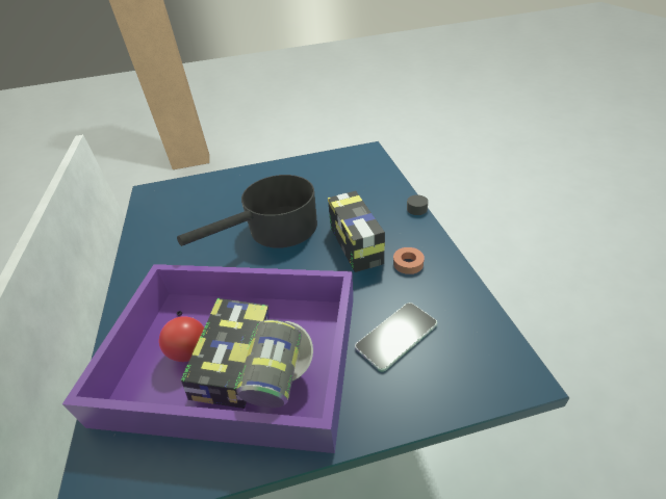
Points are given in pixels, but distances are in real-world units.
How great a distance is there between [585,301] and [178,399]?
156.2 cm

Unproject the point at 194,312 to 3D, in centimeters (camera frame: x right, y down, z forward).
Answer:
(-27.6, 12.5, 81.8)

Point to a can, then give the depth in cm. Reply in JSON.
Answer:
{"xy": [270, 364], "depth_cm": 57.5}

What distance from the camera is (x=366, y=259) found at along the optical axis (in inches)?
33.84

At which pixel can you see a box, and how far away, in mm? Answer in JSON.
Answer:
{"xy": [223, 352], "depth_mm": 660}

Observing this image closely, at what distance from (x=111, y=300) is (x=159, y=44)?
1869mm

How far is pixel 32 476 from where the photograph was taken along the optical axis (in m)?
0.634

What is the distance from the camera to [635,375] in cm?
137.0

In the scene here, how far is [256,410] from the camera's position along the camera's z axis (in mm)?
652

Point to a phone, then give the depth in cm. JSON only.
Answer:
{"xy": [395, 336], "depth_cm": 73.3}

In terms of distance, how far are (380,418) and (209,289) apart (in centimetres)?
42.2

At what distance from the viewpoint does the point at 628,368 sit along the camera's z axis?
139.1 centimetres

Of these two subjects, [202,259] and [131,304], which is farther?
[202,259]

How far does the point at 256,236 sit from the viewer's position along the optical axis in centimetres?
95.8

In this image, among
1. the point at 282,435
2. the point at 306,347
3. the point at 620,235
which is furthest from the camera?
the point at 620,235

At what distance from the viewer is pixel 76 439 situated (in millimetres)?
641

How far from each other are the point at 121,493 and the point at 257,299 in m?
0.378

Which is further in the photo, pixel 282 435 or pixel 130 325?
pixel 130 325

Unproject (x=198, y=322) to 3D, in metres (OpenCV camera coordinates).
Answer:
(-0.235, 0.128, 0.717)

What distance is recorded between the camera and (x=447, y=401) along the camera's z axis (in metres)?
0.642
